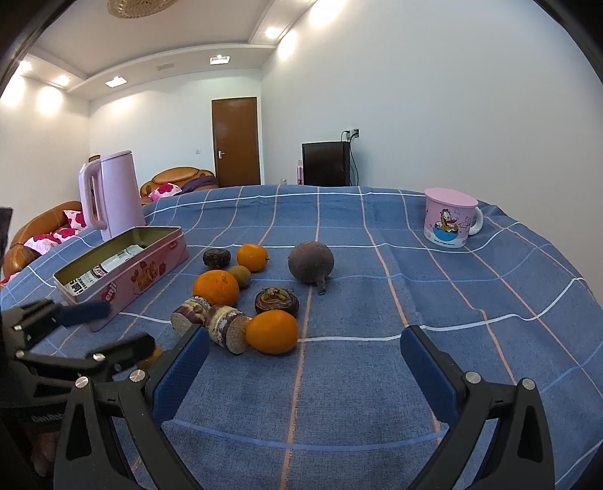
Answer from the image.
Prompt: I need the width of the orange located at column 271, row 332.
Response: around 0.039 meters

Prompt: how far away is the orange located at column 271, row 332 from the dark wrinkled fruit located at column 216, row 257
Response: around 0.160 meters

